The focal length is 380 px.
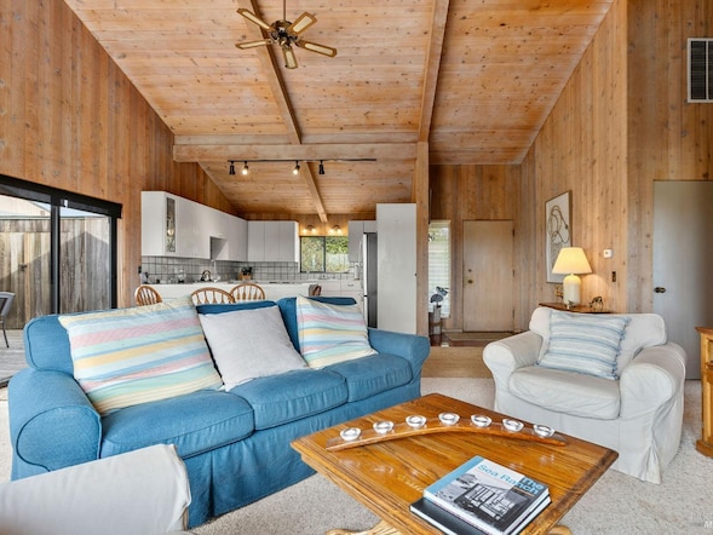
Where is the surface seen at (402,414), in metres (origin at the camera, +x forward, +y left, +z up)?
(1.60, -0.19, -0.62)

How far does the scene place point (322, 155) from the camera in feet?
18.1

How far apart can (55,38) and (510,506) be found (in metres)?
5.08

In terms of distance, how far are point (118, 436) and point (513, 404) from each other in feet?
7.01

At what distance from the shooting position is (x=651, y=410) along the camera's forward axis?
6.22 ft

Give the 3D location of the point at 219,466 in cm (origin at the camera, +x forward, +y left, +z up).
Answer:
(158, 58, -84)

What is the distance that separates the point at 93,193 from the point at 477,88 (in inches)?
183

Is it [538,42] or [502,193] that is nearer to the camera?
[538,42]

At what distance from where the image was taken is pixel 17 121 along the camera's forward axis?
319cm

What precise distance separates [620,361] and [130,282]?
16.3ft

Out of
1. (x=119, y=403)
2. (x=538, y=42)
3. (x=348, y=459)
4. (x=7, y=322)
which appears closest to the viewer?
(x=348, y=459)

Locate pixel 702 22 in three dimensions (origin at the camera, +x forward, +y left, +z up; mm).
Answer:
(3695, -3294, 2336)

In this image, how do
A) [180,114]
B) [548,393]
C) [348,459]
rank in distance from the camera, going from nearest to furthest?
1. [348,459]
2. [548,393]
3. [180,114]

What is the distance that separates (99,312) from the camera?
1.80 metres

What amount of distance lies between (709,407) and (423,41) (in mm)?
3967

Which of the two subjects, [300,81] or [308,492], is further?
[300,81]

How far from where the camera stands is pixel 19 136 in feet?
10.6

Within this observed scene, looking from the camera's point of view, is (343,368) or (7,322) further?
(7,322)

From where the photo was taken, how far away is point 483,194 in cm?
639

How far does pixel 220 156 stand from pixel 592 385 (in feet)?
17.4

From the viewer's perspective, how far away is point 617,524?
1.60 meters

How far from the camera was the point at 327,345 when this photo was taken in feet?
7.89

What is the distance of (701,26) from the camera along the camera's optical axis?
146 inches
